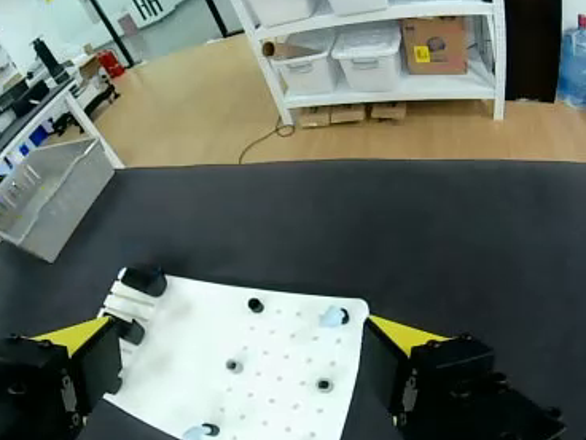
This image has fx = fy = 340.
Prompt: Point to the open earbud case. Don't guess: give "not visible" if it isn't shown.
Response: not visible

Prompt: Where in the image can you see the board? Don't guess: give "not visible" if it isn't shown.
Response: (241, 383)

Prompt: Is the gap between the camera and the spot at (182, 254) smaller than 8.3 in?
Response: no

